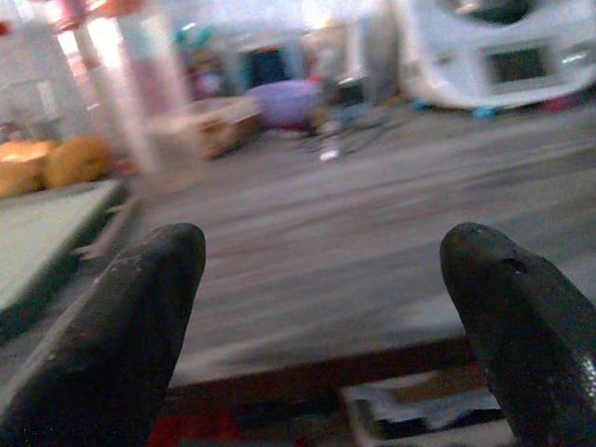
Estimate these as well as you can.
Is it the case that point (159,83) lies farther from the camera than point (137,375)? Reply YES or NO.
YES
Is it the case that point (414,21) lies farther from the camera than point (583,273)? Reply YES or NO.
YES
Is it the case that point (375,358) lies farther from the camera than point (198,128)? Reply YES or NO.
NO
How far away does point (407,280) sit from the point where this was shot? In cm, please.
23.3 centimeters
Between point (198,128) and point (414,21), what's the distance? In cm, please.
34.6 centimeters
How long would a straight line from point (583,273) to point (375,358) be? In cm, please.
13.1 centimeters
